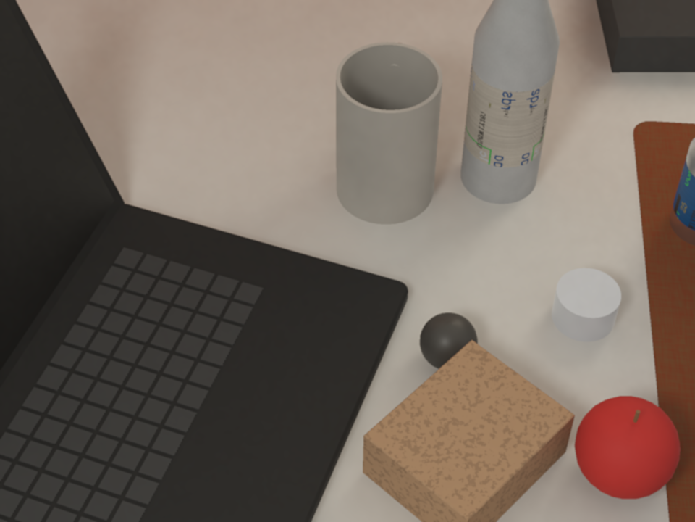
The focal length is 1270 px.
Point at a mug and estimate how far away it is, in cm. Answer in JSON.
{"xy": [386, 141], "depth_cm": 90.3}
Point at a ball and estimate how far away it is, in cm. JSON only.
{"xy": [445, 337], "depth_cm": 85.3}
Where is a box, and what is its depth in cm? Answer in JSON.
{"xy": [467, 441], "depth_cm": 79.0}
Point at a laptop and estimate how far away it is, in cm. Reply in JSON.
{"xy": [159, 339], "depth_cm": 88.1}
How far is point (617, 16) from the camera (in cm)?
107.2
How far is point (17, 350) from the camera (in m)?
0.87
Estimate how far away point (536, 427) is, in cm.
79.7
